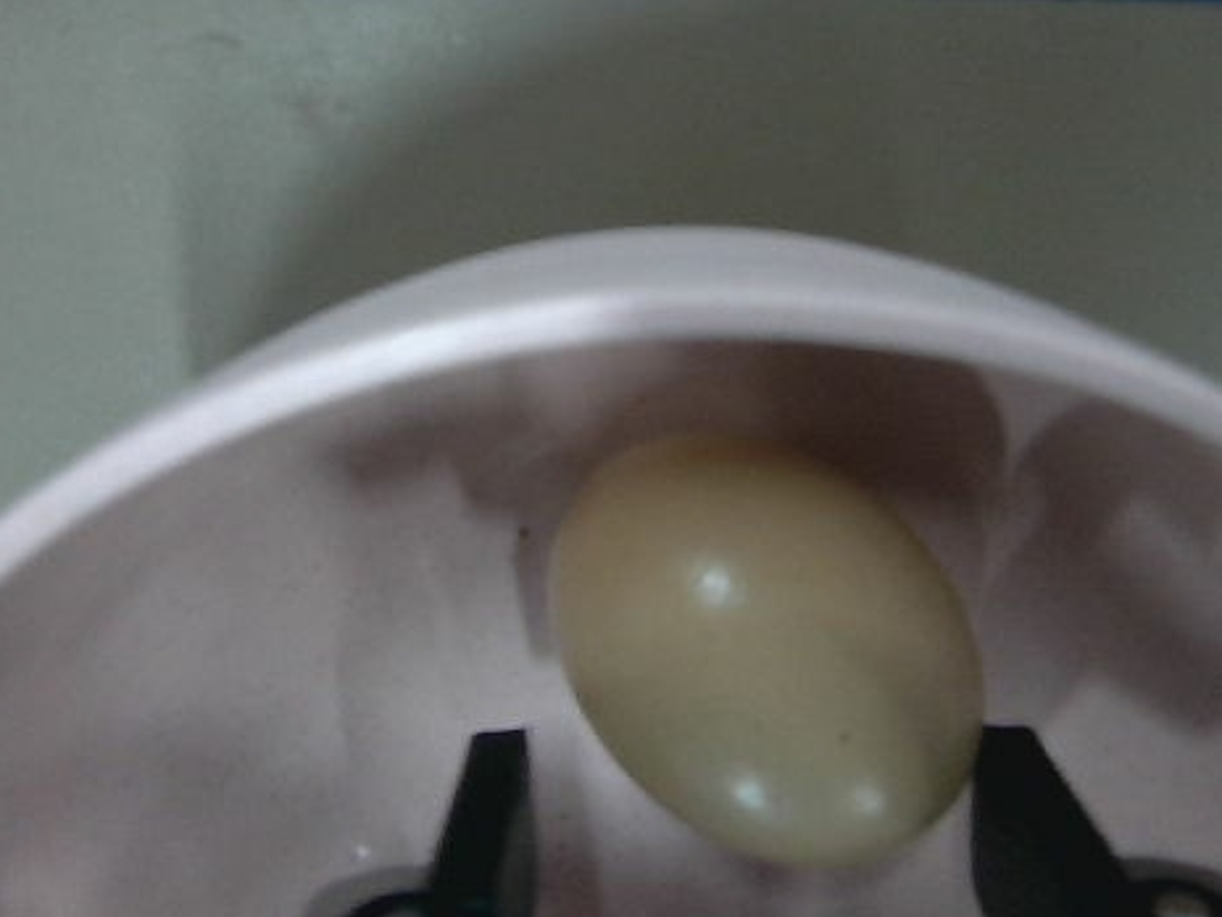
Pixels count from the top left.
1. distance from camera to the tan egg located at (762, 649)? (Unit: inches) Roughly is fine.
The range from the camera to the tan egg located at (762, 649) is 5 inches.
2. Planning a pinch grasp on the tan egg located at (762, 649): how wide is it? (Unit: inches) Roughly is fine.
The tan egg located at (762, 649) is approximately 2 inches in width.
